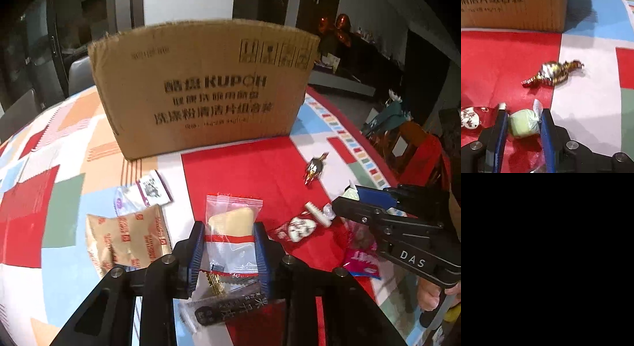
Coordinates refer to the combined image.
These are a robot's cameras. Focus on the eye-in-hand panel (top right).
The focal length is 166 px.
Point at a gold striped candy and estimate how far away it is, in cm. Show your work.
Location: (552, 73)
Endpoints: (551, 61), (553, 86)
Size in pixels = √((553 - 551)² + (86 - 61)²) = 25 px
Actual size ≈ 2.6 cm
Distance = focal length × actual size / size in pixels = 166 × 2.6 / 25 = 17.3 cm
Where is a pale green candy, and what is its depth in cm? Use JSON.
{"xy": [523, 122], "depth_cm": 12.0}
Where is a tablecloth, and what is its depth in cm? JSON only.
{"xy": [632, 120], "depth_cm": 13.2}
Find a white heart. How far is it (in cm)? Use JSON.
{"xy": [467, 120], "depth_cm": 14.0}
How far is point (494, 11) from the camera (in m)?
0.21
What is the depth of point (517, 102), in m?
0.17
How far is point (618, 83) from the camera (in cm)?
15.9
